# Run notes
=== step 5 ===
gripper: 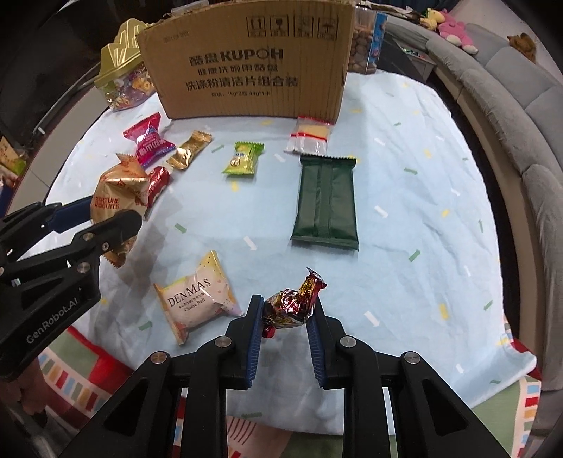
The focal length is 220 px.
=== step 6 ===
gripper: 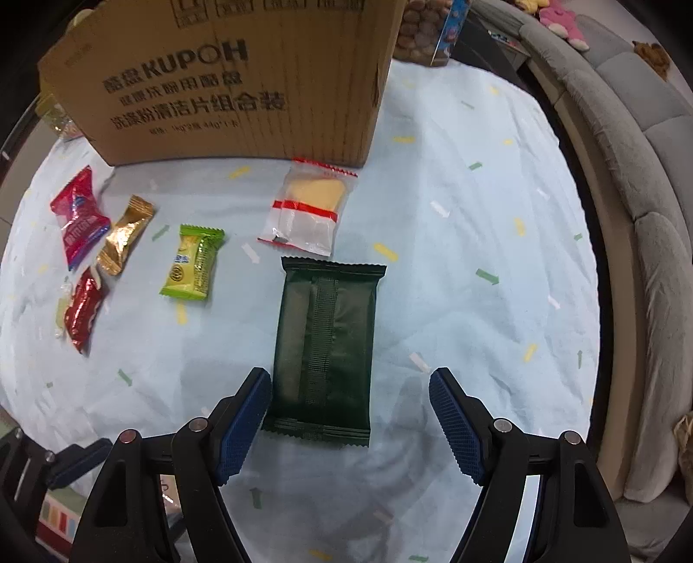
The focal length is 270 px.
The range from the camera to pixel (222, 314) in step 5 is 149 mm.
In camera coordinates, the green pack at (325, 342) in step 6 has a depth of 125 mm.
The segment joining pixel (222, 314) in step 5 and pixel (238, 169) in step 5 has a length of 127 mm.
